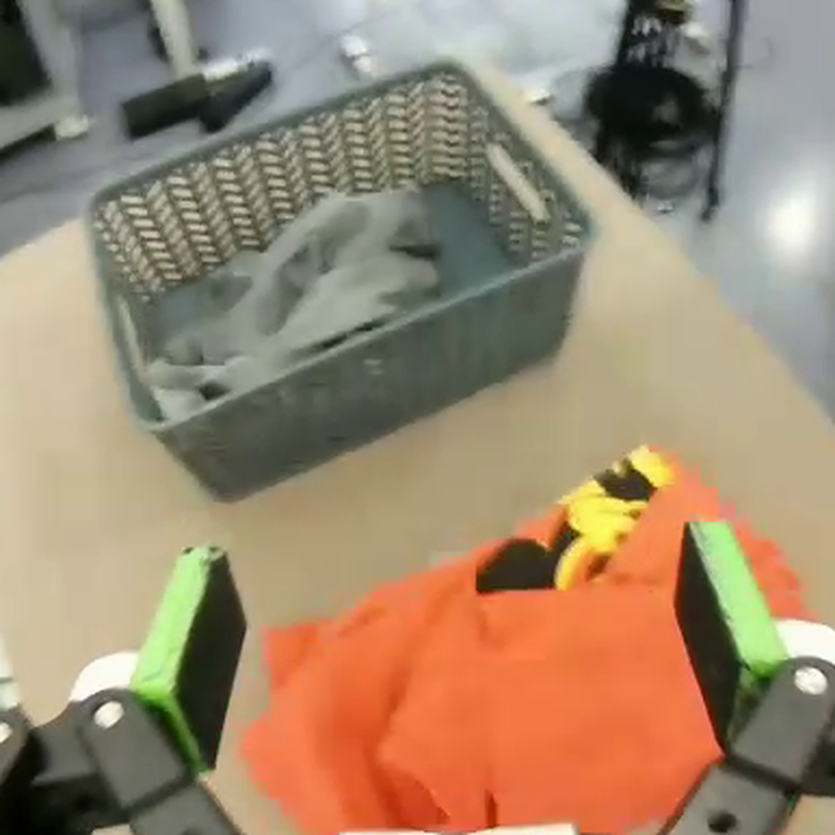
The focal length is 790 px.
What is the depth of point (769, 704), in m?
0.086
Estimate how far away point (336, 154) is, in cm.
59.4
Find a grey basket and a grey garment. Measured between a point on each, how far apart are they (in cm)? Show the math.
Grey basket: at (425, 126), depth ≈ 61.3 cm
Grey garment: at (349, 267), depth ≈ 52.1 cm
Difference across the image ≈ 13.4 cm
Depth difference = 61.3 − 52.1 = 9.2 cm
Total distance = √(difference across the image² + depth difference²) = √(13.4² + 9.2²) = 16.3 cm
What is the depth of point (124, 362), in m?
0.438
